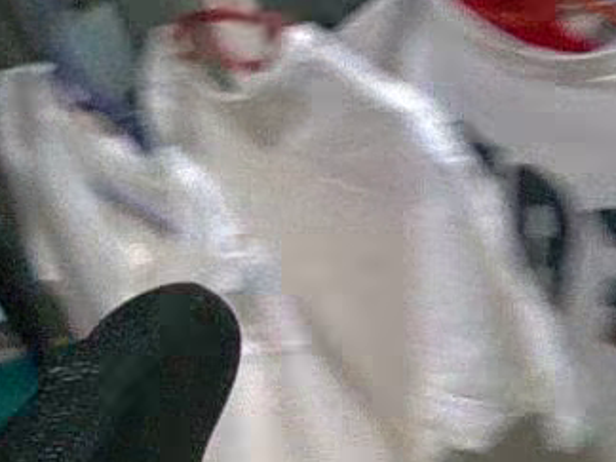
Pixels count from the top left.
### Please tell me the depth of point (318,67) as seen from the camera.
371 millimeters

### Is it point (151,75) or point (525,327) that's farther from the camera?
point (151,75)

### What's the distance to point (527,97) from the camera position?
426 millimeters

### Find the depth of point (189,77).
476 millimeters

### At what distance from the camera does point (122,194) appear?
459 millimeters

### How much distance separates the camera from point (90,204)?
482 millimeters

